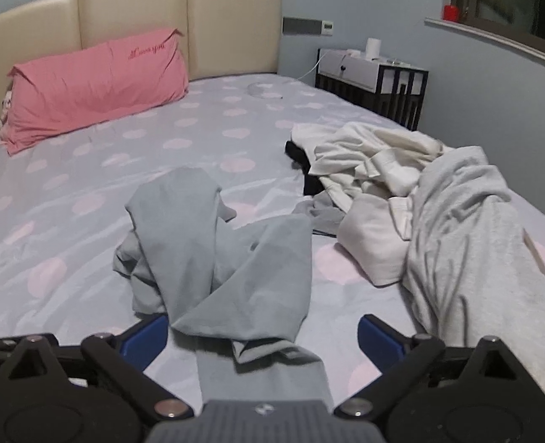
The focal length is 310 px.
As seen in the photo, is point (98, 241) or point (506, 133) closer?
point (98, 241)

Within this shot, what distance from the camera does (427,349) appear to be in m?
0.077

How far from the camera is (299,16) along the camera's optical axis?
138.7cm

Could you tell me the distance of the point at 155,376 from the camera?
0.262 m

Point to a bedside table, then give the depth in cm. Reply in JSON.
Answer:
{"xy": [374, 73], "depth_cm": 126.4}

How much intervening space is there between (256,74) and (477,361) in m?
1.497

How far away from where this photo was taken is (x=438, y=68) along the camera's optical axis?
1.300m

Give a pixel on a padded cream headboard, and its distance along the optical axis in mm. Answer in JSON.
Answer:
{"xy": [130, 22], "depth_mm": 975}

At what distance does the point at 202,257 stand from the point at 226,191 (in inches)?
8.92

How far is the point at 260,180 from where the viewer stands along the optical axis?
54.6 centimetres

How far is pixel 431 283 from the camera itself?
0.291 metres

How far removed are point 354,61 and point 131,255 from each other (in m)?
1.417

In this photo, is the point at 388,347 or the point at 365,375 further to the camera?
the point at 365,375

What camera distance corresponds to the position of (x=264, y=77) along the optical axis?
130.7 cm

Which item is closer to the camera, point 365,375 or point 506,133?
point 365,375

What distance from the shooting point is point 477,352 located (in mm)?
70

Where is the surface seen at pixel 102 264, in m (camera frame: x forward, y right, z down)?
(0.382, -0.232, 0.055)

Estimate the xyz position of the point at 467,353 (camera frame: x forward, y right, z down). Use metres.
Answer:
(0.076, 0.060, 0.039)

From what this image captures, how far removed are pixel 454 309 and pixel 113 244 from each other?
43.2 centimetres

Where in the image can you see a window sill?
[523,49]
